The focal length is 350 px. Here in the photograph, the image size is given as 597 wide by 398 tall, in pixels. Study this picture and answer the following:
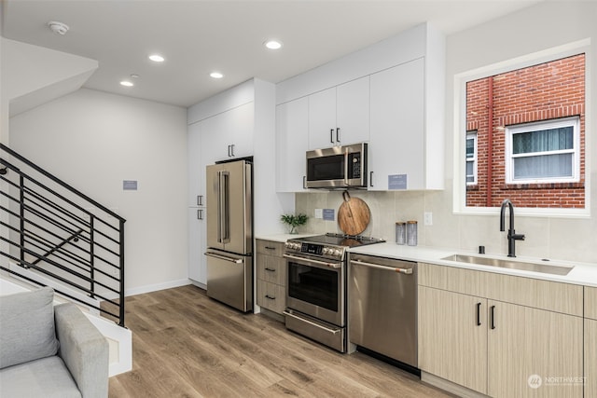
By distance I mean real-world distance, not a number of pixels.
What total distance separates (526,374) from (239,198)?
9.47 ft

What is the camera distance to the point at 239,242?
12.7 ft

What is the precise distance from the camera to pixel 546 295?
1896 mm

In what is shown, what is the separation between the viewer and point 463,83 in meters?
2.90

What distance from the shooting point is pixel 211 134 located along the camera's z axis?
4.64m

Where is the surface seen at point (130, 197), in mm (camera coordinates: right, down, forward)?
(-2235, -25, 4586)

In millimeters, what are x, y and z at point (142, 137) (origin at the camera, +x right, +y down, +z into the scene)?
(-2122, -836, 4691)

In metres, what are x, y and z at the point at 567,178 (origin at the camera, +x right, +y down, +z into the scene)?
(1.94, -0.15, 2.49)

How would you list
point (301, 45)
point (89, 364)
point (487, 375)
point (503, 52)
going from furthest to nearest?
point (301, 45) > point (503, 52) > point (487, 375) > point (89, 364)

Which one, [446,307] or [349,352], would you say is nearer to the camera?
[446,307]

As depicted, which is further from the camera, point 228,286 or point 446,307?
point 228,286

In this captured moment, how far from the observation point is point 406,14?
2.57m

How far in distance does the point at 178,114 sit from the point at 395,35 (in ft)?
11.0

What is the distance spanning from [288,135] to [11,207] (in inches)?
118

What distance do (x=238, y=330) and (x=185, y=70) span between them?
108 inches

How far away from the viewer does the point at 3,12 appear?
8.44 ft

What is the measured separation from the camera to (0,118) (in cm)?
276

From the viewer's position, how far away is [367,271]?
2.73 m

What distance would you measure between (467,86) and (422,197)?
1002 mm

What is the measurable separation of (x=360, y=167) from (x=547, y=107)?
144 cm

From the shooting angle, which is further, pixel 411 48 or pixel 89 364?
pixel 411 48

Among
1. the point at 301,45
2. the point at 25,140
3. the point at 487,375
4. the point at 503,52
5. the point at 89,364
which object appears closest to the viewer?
the point at 89,364

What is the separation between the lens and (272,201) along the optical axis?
13.3 feet
